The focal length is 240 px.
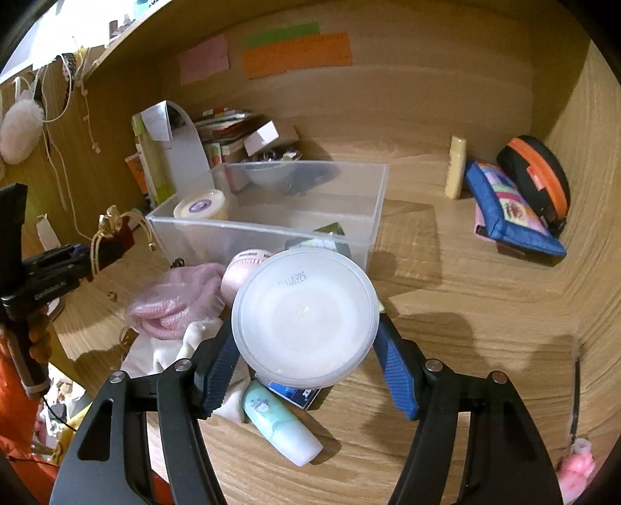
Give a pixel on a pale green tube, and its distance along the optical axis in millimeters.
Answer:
[280, 427], 123 millimeters

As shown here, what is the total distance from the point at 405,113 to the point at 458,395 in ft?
1.312

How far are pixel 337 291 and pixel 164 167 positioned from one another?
0.476m

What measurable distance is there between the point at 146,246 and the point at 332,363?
38.4 cm

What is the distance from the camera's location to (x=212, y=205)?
0.254 metres

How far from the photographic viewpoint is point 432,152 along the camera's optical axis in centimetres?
34.0

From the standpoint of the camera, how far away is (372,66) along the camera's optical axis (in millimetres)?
282

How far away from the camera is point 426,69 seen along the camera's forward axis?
0.251 m

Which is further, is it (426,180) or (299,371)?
(426,180)

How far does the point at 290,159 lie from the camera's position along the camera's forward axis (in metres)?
0.377

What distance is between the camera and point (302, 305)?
0.325 ft

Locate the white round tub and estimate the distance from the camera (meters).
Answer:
(305, 319), 0.095 meters

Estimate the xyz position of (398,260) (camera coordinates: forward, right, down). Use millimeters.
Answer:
(246, 99, 2)

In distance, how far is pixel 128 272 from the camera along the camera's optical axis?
0.293 meters

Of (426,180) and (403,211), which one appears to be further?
(426,180)

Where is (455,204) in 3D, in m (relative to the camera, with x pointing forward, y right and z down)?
(0.321, 0.235, -0.086)

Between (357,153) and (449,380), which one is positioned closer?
(449,380)

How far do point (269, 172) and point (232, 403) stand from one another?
29.4 centimetres

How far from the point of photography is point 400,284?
0.220m

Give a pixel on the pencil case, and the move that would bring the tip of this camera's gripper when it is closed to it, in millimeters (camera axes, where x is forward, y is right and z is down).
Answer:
[509, 210], offset (64, 225, -90)
